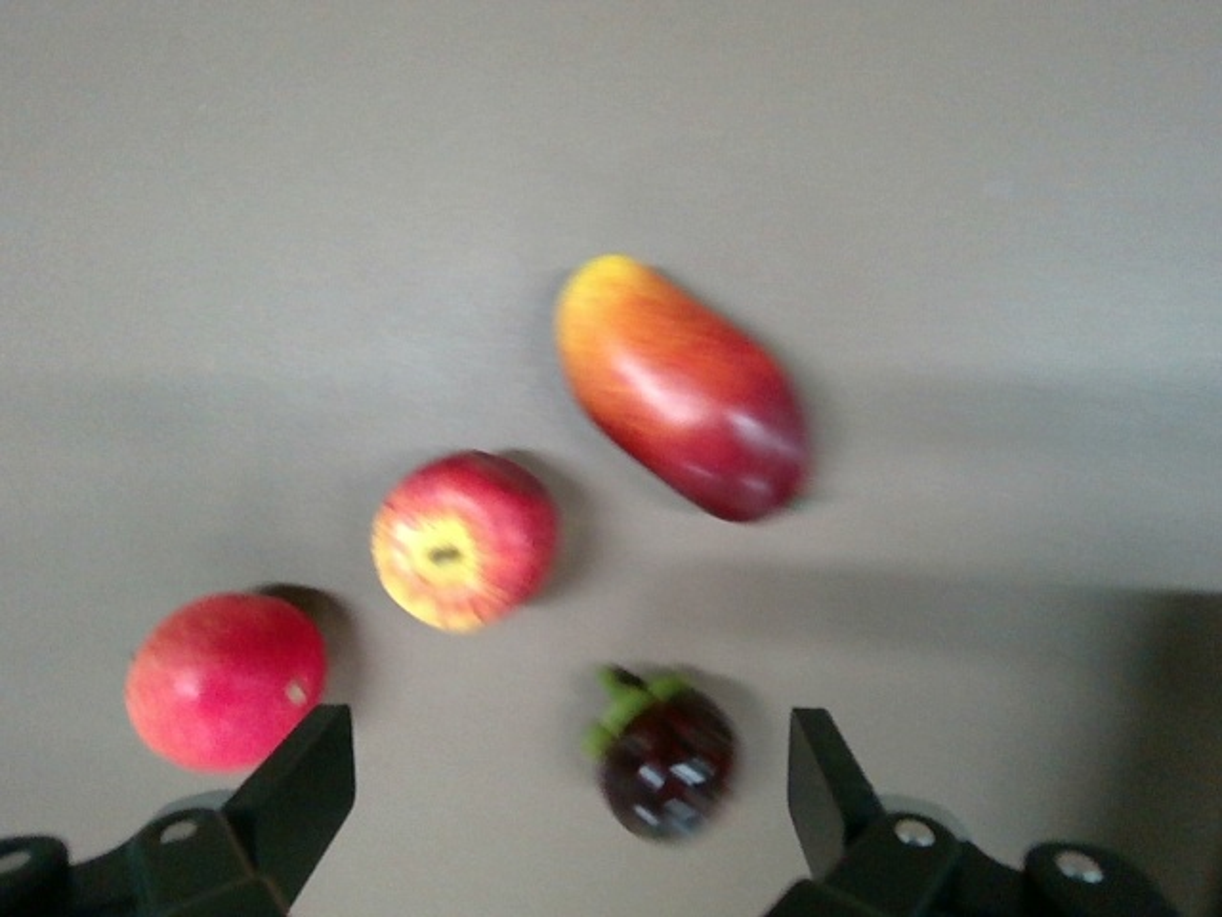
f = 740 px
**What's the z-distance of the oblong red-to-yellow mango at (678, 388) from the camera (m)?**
0.264

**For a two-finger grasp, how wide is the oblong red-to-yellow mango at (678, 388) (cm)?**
6.2

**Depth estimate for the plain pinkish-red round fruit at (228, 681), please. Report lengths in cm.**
30.2

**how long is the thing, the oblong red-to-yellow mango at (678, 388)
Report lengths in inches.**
4.7

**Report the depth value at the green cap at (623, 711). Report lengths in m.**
0.307

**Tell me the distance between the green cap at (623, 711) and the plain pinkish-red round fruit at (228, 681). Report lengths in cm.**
16.3

